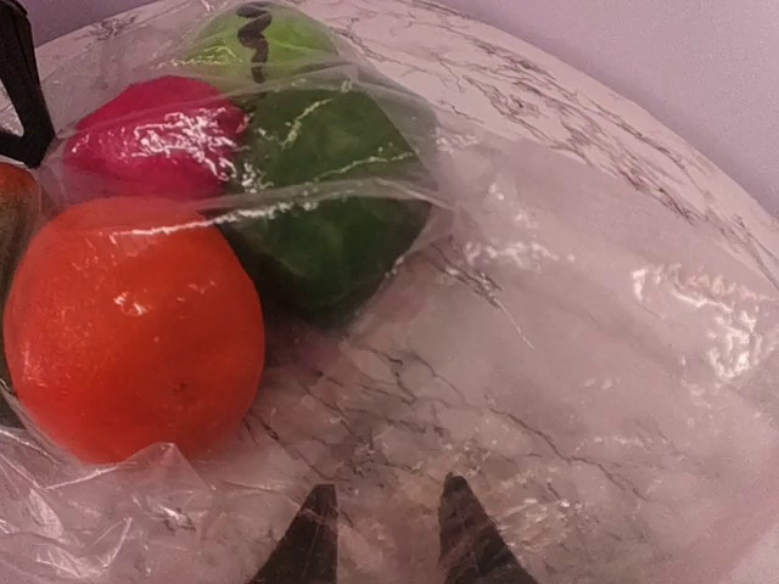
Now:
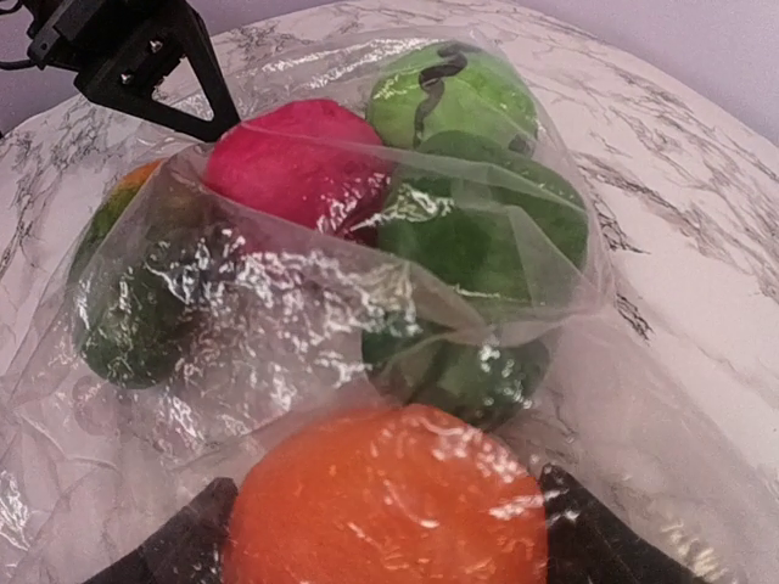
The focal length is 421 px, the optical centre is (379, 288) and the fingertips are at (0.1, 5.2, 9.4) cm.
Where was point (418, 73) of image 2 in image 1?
[236, 33]
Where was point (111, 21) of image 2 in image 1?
out of view
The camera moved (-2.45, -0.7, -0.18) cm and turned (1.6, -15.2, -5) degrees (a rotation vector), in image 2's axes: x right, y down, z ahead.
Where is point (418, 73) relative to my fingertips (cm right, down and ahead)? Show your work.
Match in image 1: (236, 33)
Lens distortion: too large to triangulate
Estimated depth ≈ 15.4 cm
Right of the camera ≈ 1.6 cm
Down from the camera ≈ -8.7 cm
From the fingertips = (right, down, depth) - fingertips = (1.6, -8.7, 15.4) - (0.1, 5.2, 9.4) = (1.5, -13.9, 6.0) cm
Between the fingers? no
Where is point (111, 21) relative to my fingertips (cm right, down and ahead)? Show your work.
Match in image 1: out of view, so can't triangulate
Estimated depth ≈ 13.3 cm
Right of the camera ≈ -11.9 cm
Down from the camera ≈ -11.8 cm
From the fingertips = (right, down, depth) - fingertips = (-11.9, -11.8, 13.3) - (0.1, 5.2, 9.4) = (-12.0, -17.0, 3.9) cm
Between the fingers? no
